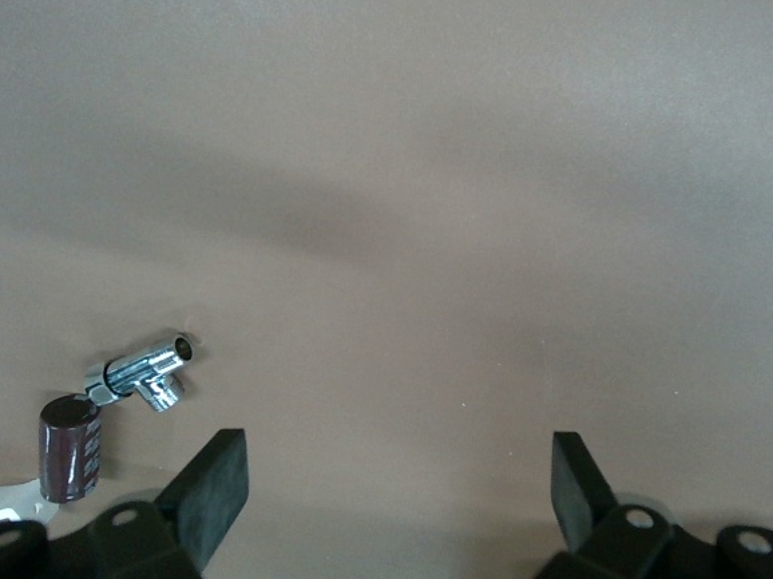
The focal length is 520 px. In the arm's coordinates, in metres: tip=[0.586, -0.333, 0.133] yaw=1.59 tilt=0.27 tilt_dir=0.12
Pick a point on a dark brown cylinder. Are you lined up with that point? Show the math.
Dark brown cylinder: at (70, 421)
Going straight down, the gripper lands at: (406, 288)
Offset right in the picture: about -0.198 m
Offset up in the picture: about -0.071 m
Picture right, in the arm's axes = (cos(yaw), sin(yaw)) = (cos(1.59), sin(1.59)) = (-0.019, 1.000)
Picture up, in the arm's axes = (-sin(yaw), cos(yaw)) = (-1.000, -0.019)
Move = offset right * picture right + offset up * picture up = -0.198 * (-0.019, 1.000) + (-0.071) * (-1.000, -0.019) = (0.075, -0.197) m
Goal = tip + move = (0.586, -0.333) + (0.075, -0.197) = (0.661, -0.530) m
Length of the move = sqrt(0.075^2 + (-0.197)^2) = 0.211 m
Lined up (within 0.02 m)? 0.211 >= 0.02, so no
